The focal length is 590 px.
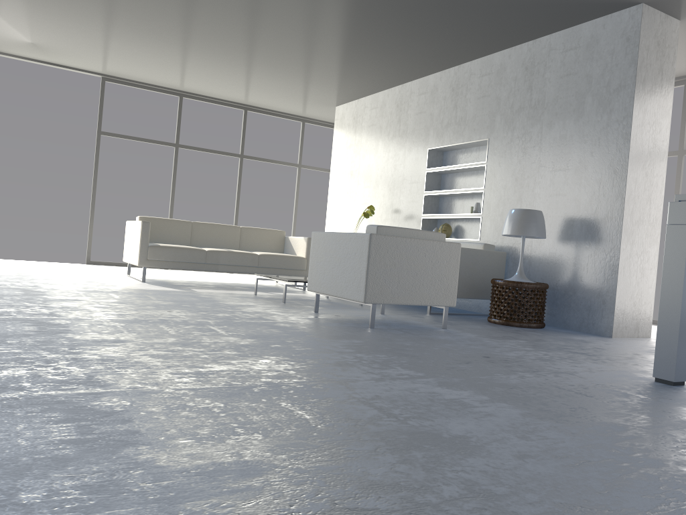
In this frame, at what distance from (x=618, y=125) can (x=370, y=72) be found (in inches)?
118

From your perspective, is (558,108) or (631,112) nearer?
(631,112)

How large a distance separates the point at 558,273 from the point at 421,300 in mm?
1611

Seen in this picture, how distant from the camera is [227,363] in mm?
2277

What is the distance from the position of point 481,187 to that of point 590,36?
1760 mm

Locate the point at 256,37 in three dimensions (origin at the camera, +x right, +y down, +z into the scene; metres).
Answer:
(-0.86, -2.17, 5.89)

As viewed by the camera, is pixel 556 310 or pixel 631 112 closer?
pixel 631 112

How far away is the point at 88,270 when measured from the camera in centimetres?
672

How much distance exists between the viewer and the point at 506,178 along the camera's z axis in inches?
216

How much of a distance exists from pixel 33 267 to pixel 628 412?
6.13 meters

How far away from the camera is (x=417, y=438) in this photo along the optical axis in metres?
1.54

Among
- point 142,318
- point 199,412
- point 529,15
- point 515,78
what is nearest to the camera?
point 199,412

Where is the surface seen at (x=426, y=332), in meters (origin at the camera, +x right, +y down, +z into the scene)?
(0.53, 0.48, 3.79)

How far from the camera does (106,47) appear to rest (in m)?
6.61

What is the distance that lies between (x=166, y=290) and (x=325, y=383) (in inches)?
134

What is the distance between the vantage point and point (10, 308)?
3234mm

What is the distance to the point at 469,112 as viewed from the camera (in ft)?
19.6

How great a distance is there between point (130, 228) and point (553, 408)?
5099mm

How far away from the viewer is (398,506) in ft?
3.63

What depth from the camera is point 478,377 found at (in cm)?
242

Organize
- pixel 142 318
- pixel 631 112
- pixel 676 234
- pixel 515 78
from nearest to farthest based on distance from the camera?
1. pixel 676 234
2. pixel 142 318
3. pixel 631 112
4. pixel 515 78

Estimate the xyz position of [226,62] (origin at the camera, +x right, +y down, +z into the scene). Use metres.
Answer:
(-1.32, -2.22, 6.77)

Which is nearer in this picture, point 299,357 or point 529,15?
point 299,357
